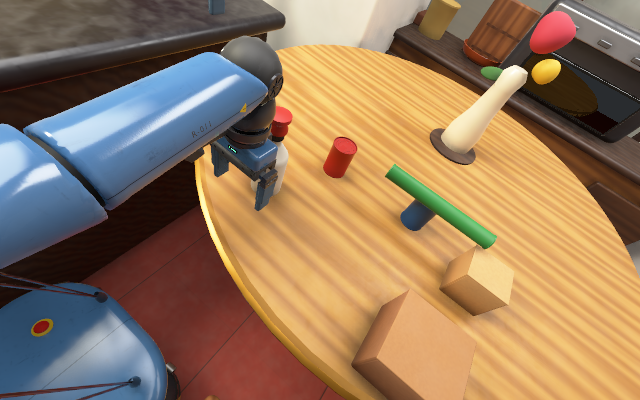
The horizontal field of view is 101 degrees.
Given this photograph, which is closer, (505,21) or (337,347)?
(337,347)

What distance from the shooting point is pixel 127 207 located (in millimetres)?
1026

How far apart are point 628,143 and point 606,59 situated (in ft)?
1.992

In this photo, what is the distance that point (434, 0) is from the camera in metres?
1.492

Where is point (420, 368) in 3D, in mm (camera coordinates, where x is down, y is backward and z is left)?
(240, -380, -143)

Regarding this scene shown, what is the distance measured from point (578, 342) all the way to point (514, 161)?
652 millimetres

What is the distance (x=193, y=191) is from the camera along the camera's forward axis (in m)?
1.311

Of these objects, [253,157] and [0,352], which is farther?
[0,352]

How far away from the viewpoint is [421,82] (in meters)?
1.216

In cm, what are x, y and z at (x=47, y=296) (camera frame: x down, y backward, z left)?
(29.4, -81.3, 83.1)

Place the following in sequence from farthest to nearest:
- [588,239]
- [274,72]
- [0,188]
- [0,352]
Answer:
[588,239], [0,352], [274,72], [0,188]

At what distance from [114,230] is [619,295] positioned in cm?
168.2

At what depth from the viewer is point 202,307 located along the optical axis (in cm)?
115.5

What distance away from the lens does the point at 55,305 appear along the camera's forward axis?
2.643 ft

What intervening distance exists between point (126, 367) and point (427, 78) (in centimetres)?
158.3

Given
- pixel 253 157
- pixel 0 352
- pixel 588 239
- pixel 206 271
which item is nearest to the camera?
pixel 253 157

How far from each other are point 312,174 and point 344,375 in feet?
1.427

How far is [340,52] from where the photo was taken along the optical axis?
115.7 centimetres

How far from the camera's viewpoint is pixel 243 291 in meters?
0.483

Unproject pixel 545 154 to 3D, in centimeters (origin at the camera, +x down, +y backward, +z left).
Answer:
(-19.5, -114.5, -96.8)

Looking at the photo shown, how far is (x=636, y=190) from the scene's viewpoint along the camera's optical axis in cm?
132.8

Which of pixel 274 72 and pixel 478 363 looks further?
pixel 478 363

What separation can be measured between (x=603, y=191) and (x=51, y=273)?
2.464 m
